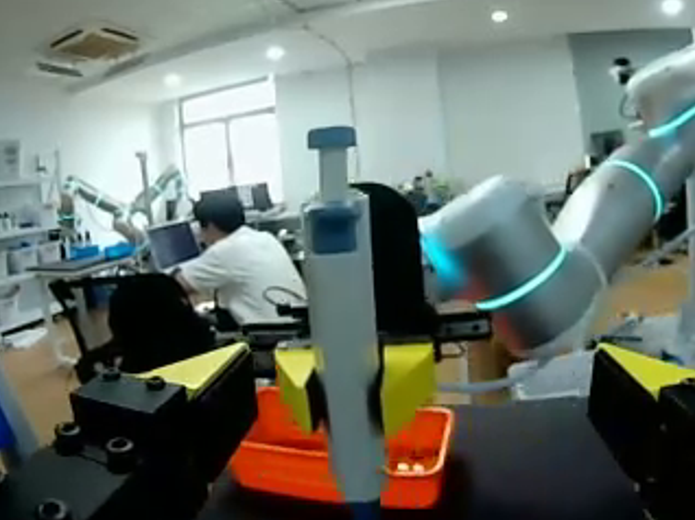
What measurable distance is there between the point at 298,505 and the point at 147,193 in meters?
2.96

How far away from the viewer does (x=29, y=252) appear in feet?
12.95

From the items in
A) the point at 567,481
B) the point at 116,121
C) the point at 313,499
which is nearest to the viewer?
the point at 567,481

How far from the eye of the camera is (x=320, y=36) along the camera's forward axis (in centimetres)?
414.9

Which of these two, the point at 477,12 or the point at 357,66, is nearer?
the point at 477,12

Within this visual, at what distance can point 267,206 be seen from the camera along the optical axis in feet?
18.43

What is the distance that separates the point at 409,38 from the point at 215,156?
284.9 cm

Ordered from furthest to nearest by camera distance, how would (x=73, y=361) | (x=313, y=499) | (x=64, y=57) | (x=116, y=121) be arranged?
1. (x=116, y=121)
2. (x=64, y=57)
3. (x=73, y=361)
4. (x=313, y=499)

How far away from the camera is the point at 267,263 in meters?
1.96

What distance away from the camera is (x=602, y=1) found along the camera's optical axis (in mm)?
3309

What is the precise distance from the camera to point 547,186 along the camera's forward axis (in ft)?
16.03

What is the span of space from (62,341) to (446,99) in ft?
15.50

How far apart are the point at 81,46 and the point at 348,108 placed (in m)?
3.08

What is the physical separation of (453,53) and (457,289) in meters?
5.13

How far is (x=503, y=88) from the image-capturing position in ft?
15.71

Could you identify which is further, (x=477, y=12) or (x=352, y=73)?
(x=352, y=73)

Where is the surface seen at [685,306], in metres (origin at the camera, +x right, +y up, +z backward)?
(1.701, -0.317, -1.928)

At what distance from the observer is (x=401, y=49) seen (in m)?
4.93

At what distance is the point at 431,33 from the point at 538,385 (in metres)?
3.91

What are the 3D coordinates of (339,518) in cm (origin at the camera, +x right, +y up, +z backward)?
(-2.0, -30.8, -49.0)

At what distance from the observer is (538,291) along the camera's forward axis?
15.43 inches

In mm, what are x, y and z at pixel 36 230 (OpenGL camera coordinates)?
(-3261, 145, -4044)

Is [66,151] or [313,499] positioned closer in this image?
[313,499]
